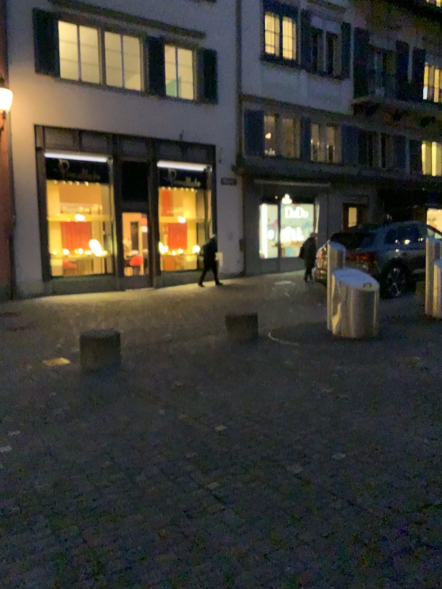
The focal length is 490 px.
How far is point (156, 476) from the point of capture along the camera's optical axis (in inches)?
115

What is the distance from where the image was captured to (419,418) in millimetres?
3584

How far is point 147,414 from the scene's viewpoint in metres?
4.07

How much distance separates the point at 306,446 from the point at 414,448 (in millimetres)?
671

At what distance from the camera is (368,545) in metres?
2.18

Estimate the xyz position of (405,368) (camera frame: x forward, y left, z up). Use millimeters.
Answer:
(4957, -1860, -805)

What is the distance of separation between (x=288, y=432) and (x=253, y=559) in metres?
1.44

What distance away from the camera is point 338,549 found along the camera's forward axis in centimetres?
216

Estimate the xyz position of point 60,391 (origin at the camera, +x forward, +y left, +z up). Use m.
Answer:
(4.79, 1.56, -1.00)

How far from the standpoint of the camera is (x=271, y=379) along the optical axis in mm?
4863

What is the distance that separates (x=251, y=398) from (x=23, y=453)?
1904mm

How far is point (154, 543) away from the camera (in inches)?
88.7

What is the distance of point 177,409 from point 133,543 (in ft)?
6.21

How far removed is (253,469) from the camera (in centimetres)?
296

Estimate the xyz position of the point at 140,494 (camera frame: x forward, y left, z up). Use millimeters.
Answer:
(2707, 437, -1135)

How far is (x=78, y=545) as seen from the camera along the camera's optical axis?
226 centimetres
